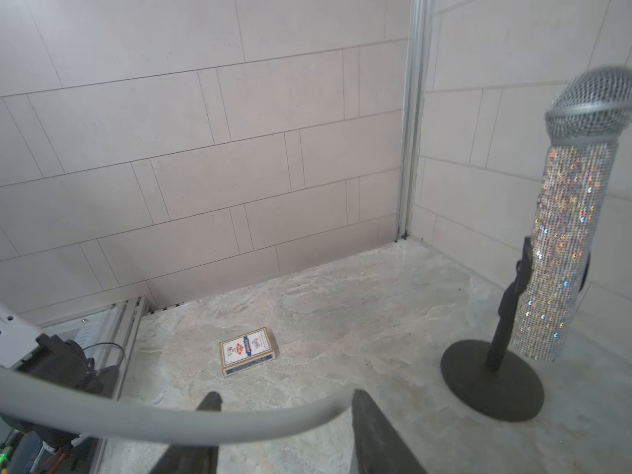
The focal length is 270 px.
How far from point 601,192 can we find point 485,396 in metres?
0.258

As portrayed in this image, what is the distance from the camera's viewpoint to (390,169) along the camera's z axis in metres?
0.745

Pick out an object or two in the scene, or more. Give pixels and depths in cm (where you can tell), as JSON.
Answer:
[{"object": "card deck", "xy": [249, 351], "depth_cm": 44.2}, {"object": "cord", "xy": [124, 414]}, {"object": "glittery microphone", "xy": [574, 225], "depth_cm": 24.1}]

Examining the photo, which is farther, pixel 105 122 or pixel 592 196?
pixel 105 122

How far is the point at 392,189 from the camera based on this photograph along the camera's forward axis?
770 millimetres

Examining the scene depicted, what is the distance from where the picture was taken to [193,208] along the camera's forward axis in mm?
600

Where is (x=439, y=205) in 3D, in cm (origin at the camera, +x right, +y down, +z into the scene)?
(28.5, -6.5, 66.7)

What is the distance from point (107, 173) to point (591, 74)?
69.2cm

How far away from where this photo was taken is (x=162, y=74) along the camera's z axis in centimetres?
49.1

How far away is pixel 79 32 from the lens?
1.392ft

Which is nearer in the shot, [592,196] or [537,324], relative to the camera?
[592,196]

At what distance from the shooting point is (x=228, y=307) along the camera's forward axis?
574 mm

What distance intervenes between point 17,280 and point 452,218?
0.980 metres

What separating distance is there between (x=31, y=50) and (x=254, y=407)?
656 millimetres

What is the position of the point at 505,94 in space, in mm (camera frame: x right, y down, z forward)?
(309, -220, 492)

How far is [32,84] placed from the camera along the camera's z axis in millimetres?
421

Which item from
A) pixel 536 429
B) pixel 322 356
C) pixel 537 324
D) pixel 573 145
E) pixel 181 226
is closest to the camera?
pixel 573 145

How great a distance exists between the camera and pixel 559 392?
0.377 m
